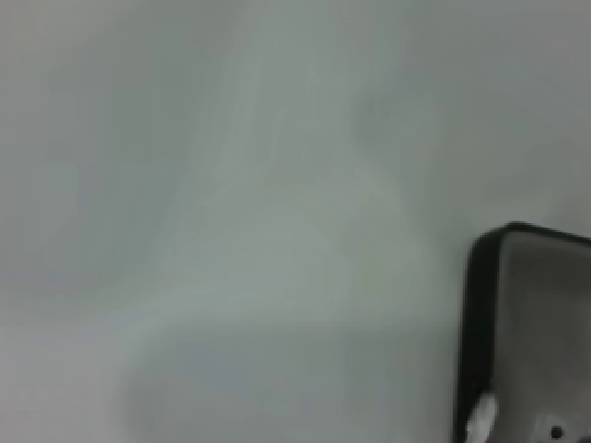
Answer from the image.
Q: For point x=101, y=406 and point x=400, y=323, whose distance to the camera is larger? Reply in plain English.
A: Looks like point x=400, y=323.
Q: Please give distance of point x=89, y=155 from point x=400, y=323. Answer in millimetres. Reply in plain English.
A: Best guess: 94mm.
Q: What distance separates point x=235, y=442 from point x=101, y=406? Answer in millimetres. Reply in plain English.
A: My estimate is 35mm.
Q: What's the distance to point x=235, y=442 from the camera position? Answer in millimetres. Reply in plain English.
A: Somewhere near 247mm.
